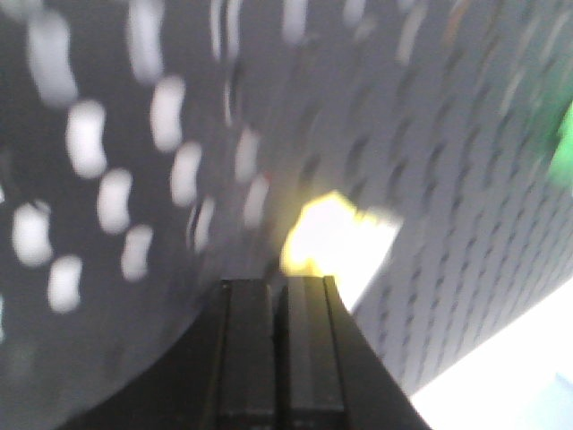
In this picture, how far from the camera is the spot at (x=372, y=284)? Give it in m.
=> 0.170 m
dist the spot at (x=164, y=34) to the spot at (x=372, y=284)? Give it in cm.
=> 12.3 cm
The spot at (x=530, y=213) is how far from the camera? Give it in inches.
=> 8.3 in
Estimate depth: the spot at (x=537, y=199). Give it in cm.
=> 20.7 cm
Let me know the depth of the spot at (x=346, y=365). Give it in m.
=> 0.078 m
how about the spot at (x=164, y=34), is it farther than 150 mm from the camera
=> no
